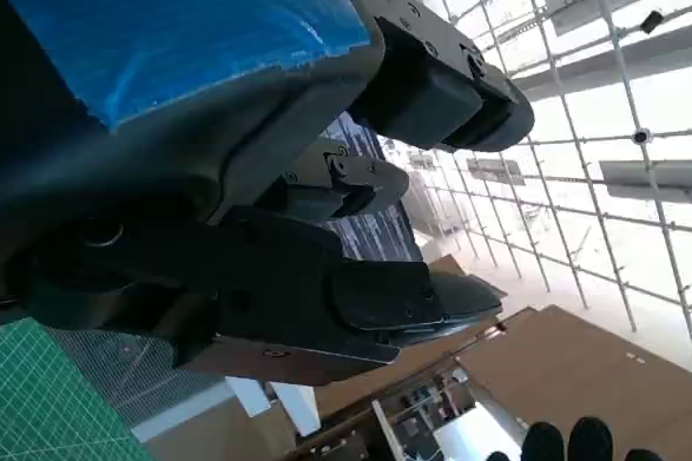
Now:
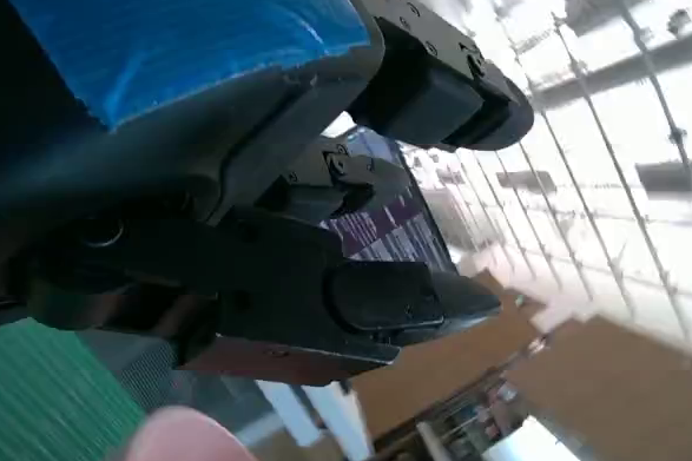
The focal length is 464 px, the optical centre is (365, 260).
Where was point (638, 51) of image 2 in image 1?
[611, 48]
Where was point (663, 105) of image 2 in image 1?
[630, 104]
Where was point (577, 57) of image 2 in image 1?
[553, 48]
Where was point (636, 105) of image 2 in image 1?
[605, 102]
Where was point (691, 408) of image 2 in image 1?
[631, 397]
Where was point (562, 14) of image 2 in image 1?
[542, 3]
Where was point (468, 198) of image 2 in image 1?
[437, 183]
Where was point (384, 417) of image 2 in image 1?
[340, 394]
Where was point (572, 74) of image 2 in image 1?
[547, 66]
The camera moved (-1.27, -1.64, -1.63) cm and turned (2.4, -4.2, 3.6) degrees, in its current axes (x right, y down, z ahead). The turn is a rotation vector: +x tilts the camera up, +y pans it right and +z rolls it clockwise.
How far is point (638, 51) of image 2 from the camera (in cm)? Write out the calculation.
Match in image 1: (611, 48)
Lens distortion: small
With the camera's turn undone = (611, 48) rotated by (-2.4, 4.2, -3.6) degrees = (637, 47)
Parallax in y = 47 − 51 = -4 px, too small to triangulate
Depth ≈ 254.5 cm
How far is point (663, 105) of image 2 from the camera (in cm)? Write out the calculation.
Match in image 1: (630, 104)
Lens distortion: small
With the camera's turn undone = (630, 104) rotated by (-2.4, 4.2, -3.6) degrees = (663, 101)
Parallax in y = 101 − 105 = -4 px, too small to triangulate
Depth ≈ 256.5 cm
